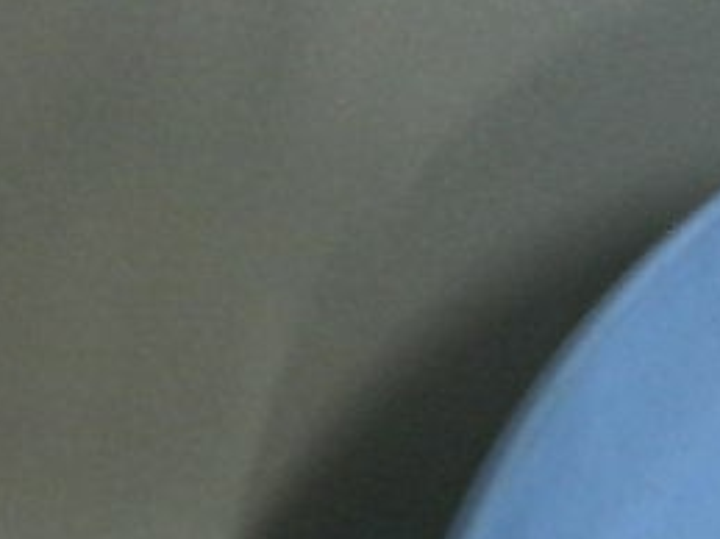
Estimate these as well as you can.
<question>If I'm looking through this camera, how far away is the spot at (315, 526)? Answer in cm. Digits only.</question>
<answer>17.6</answer>
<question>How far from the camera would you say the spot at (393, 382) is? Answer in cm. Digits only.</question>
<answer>18.0</answer>
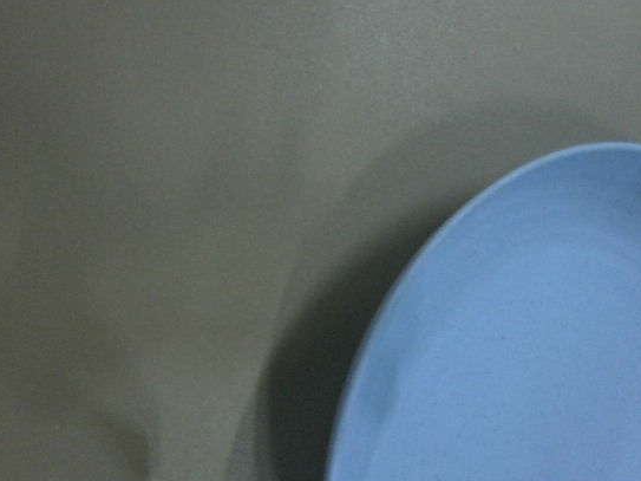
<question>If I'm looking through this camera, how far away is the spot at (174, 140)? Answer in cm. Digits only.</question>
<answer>15.6</answer>
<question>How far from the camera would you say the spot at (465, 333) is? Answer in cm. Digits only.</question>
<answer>19.3</answer>
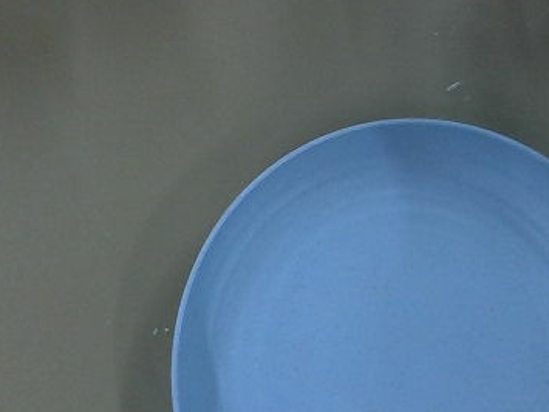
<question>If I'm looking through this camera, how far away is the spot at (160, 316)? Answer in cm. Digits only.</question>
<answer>33.5</answer>
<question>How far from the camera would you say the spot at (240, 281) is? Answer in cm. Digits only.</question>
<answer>33.4</answer>
